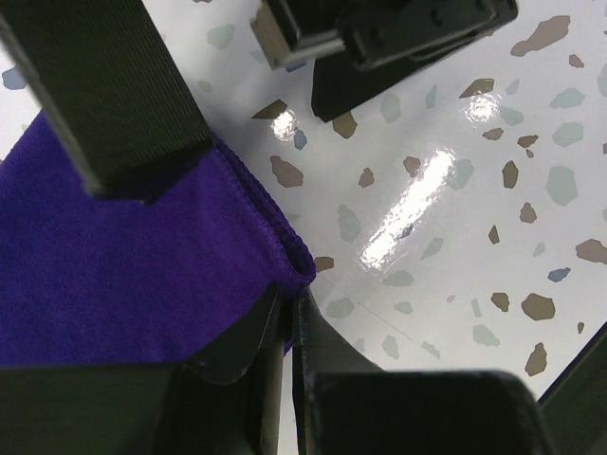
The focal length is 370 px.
Operator: dist point column 517, row 115 to point column 146, row 281, in mm? Return JSON.
Robot: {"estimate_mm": 209}
Operator: Is the separation between point column 206, row 216 and the camera under 300 millimeters? Return JSON.
Robot: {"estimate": true}
Operator: Quick check: how far is point column 209, row 239 from point column 438, row 88, in mm? Return JSON.
Robot: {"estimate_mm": 139}
Operator: How far away does point column 438, row 88 sit from the point where this was shot, in mm? Return JSON.
Robot: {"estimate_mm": 187}
Operator: For the log: distance between point column 438, row 240 and point column 206, row 216, in mm? Return JSON.
Robot: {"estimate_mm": 121}
Operator: depth of point column 209, row 239
(Unit: mm) Return JSON.
Robot: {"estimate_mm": 185}
